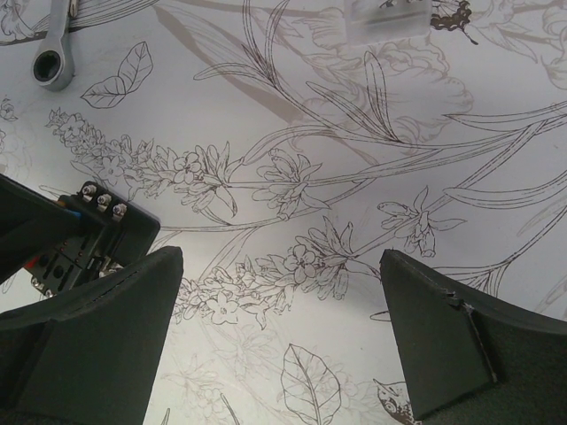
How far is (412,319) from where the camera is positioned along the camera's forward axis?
117mm

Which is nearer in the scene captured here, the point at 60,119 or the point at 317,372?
the point at 317,372

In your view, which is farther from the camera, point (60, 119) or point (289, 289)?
point (60, 119)

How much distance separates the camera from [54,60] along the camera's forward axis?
278 millimetres

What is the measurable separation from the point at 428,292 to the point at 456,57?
0.165 metres

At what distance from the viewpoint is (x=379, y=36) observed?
0.715ft

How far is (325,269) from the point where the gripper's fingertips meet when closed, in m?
0.064

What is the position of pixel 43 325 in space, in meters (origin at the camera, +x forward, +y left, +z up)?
(0.064, 0.045, -0.021)

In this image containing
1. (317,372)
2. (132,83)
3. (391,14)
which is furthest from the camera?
(132,83)

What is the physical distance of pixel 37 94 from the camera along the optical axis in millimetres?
281

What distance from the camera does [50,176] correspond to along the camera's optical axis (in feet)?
0.868

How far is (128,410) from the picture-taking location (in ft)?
0.318

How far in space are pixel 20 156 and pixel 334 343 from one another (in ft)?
0.916

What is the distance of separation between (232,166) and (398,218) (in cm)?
10.9

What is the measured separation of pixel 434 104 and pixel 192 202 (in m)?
0.162

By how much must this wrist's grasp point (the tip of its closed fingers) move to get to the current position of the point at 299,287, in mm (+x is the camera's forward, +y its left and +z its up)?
(57, -14, -25)

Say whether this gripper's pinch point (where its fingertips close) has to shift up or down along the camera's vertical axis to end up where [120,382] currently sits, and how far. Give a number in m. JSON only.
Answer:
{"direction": "down", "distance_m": 0.027}

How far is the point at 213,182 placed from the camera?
230 mm

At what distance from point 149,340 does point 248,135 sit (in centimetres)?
15.1

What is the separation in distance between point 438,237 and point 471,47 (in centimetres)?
11.5

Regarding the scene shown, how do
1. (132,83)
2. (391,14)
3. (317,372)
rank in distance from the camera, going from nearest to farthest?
(317,372) → (391,14) → (132,83)

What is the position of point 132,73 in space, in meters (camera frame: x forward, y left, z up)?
(0.261, 0.116, 0.106)

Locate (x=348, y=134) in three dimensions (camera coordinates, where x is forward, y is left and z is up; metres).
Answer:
(0.213, -0.038, 0.049)

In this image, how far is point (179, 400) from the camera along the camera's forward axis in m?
0.214

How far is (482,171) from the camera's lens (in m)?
0.192

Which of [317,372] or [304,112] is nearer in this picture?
[317,372]

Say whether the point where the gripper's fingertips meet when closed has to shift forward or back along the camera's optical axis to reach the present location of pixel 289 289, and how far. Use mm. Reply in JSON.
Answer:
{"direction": "forward", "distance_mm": 59}
